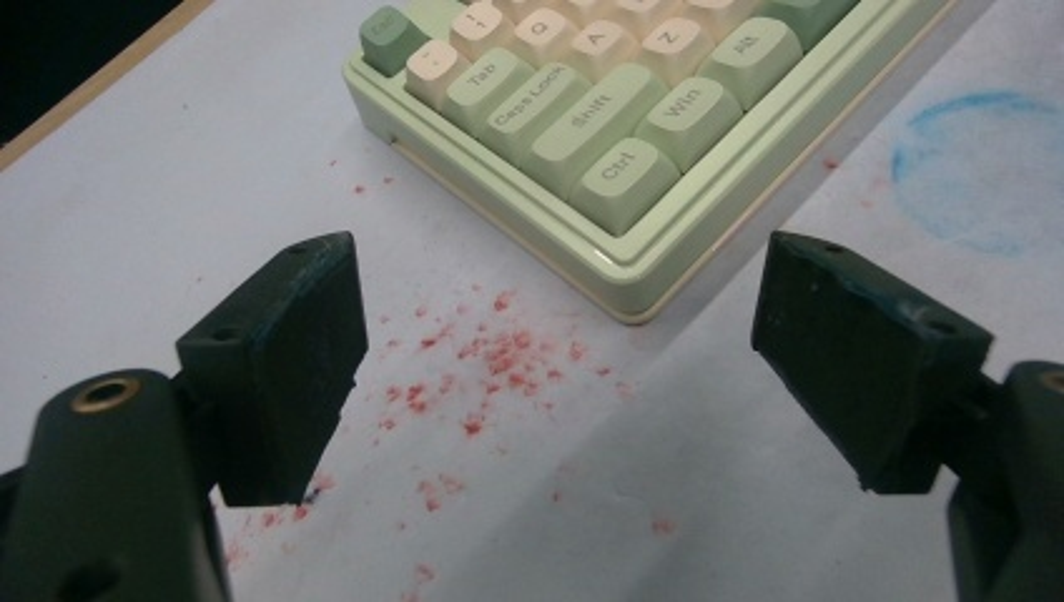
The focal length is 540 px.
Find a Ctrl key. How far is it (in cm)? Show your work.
Position in the image: (623, 186)
Endpoints: (591, 217), (657, 152)
Span in the image = sqrt((657 - 591)^2 + (217 - 152)^2) = 93 px
True span ≈ 2.2 cm
Distance = focal length * true span / span in the image = 540 * 2.2 / 93 = 12.8 cm
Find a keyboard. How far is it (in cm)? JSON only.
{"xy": [616, 119], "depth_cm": 13.6}
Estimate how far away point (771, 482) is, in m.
0.114
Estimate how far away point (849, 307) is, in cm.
8.1
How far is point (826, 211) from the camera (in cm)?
13.8
